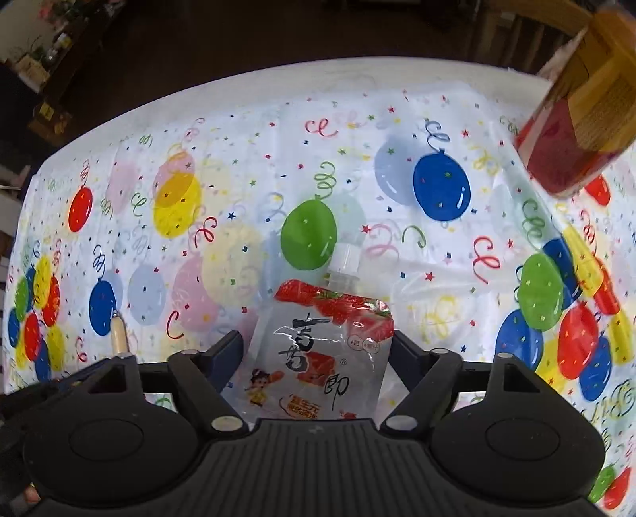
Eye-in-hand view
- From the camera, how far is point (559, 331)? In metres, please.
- around 0.151 m
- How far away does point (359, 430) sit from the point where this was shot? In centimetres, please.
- around 5.6 cm
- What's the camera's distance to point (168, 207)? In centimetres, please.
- around 20.8 cm
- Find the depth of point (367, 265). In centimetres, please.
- around 17.9 cm
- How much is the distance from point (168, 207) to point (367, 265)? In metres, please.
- around 0.155 m
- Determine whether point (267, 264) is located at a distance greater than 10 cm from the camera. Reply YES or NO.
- YES
